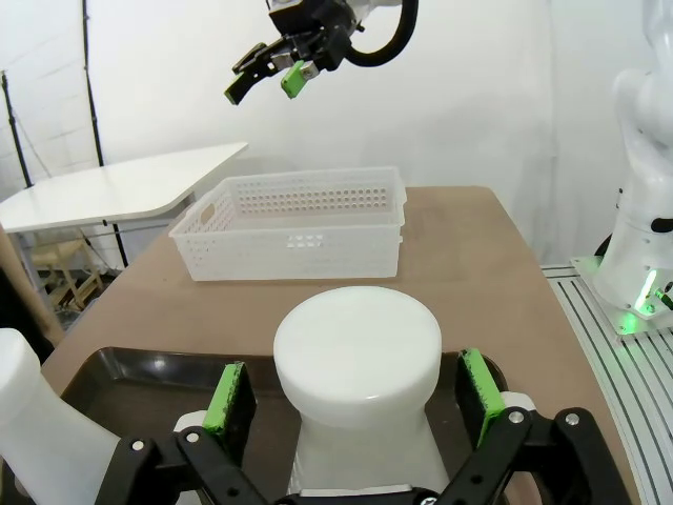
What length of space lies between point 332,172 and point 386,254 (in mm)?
201

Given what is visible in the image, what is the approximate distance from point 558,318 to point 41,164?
2.63m

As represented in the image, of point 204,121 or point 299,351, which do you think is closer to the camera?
point 299,351

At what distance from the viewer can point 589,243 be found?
54.73 inches

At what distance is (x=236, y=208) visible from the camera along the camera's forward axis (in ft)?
2.05

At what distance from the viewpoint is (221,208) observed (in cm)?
59.0

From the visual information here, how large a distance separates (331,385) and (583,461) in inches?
2.90

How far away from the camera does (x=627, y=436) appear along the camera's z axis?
0.34 metres

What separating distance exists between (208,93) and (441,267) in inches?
50.79

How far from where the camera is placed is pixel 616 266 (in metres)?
0.54

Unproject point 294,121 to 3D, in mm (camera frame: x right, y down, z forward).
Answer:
(-155, -512, 1367)

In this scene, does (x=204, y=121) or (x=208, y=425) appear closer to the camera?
(x=208, y=425)

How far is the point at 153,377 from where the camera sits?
316mm

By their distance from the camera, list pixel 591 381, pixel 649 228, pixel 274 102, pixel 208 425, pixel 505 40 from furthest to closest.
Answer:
pixel 274 102 → pixel 505 40 → pixel 649 228 → pixel 591 381 → pixel 208 425

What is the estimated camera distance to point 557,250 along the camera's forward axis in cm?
144.2

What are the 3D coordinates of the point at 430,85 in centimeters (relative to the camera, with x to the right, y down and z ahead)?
(33.2, -60.5, 122.1)

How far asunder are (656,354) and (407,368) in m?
0.61

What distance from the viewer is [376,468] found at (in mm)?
113

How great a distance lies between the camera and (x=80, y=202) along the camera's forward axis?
0.94 m

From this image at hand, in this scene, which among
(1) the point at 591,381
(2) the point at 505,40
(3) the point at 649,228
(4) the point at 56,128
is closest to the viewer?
(1) the point at 591,381

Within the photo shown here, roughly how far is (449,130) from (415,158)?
16.4 cm

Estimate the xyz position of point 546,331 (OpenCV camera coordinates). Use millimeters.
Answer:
(207, 73, 333)

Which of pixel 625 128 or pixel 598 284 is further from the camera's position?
pixel 598 284
